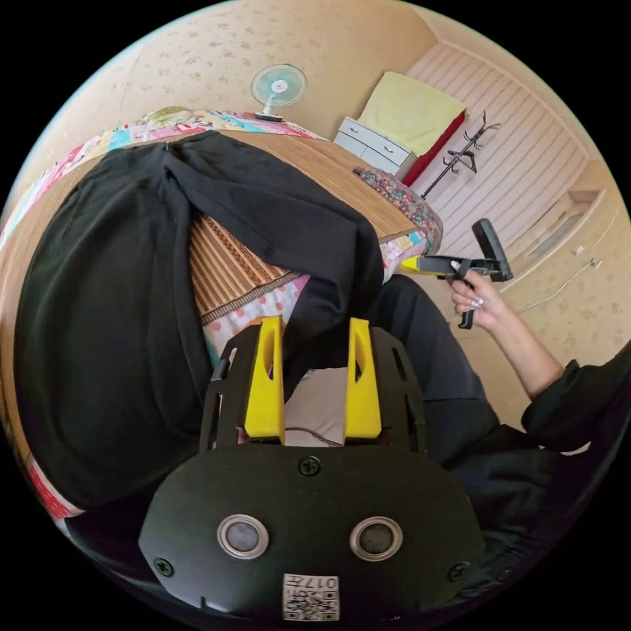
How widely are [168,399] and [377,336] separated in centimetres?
17.1

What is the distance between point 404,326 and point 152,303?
378mm

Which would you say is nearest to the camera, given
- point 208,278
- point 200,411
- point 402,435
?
point 402,435

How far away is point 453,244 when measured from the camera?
1.935m

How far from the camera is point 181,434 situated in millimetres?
120

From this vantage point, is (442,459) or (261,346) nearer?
(261,346)

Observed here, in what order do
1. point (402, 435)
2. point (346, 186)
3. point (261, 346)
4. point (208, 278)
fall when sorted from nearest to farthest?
point (402, 435) → point (261, 346) → point (208, 278) → point (346, 186)

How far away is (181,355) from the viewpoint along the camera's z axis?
133 millimetres

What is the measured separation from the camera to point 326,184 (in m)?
0.473

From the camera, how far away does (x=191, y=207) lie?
0.207 meters

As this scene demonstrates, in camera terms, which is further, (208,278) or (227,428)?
(208,278)

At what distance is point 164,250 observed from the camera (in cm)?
16.4

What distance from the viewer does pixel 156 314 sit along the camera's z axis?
0.134 meters

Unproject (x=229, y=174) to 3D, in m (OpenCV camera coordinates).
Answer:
(-0.175, -0.291, 0.268)

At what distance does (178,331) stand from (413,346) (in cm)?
34.4

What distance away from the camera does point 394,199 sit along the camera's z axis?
645 millimetres

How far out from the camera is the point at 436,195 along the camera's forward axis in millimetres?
1671

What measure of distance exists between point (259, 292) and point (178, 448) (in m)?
0.190

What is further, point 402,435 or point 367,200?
point 367,200

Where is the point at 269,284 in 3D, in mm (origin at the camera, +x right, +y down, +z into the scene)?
(-61, -49, 227)

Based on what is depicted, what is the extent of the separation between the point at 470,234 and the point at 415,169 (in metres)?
1.049

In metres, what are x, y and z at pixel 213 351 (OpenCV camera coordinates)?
(-0.097, 0.027, 0.156)

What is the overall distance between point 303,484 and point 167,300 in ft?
0.611
